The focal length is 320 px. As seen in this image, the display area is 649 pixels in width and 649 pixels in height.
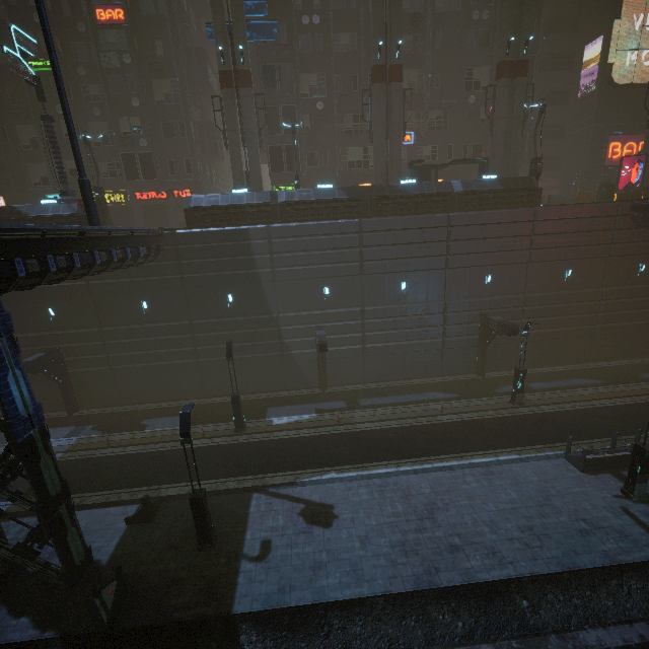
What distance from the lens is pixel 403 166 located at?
31.0m

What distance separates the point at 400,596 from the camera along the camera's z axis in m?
10.6

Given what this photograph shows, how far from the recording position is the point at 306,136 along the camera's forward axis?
97.4 ft

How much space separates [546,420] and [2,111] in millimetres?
47041

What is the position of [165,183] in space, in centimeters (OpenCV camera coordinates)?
(-1466, -1307, 2998)

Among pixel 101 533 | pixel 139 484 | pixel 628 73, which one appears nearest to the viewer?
pixel 101 533

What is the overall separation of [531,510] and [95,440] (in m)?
23.3

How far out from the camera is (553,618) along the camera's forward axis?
10.4m

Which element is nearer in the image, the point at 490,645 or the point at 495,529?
the point at 490,645

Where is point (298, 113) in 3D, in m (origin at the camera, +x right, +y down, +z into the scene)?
(-2.32, -18.98, 29.12)

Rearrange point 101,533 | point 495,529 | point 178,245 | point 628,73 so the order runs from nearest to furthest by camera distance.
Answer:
point 495,529 → point 101,533 → point 178,245 → point 628,73

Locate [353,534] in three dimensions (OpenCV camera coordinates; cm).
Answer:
(113, 819, 1263)

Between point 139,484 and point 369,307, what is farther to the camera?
point 369,307

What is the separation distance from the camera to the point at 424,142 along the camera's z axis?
30594 mm

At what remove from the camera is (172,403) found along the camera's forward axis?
2366 centimetres

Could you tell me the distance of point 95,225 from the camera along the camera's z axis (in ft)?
44.7

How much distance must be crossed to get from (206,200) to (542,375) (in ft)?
88.2

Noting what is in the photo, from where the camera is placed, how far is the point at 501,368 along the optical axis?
25.4 meters

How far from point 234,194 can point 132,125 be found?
14432mm

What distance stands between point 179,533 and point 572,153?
1771 inches

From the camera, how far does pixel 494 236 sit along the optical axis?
73.0 ft

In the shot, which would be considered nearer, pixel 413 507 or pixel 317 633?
pixel 317 633

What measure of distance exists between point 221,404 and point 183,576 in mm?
12248
